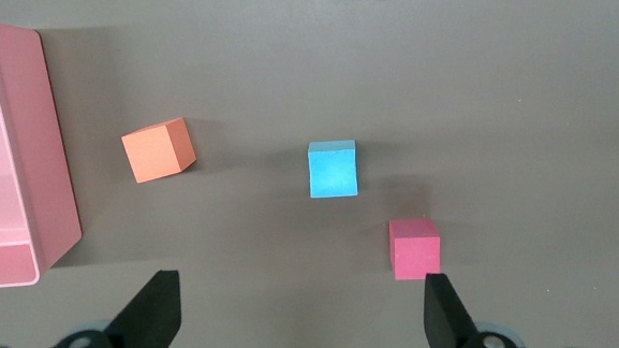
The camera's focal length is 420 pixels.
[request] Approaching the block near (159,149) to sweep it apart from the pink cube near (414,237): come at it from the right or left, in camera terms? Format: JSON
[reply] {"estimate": "right"}
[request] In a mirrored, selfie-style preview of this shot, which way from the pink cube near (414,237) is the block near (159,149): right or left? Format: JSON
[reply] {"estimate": "right"}
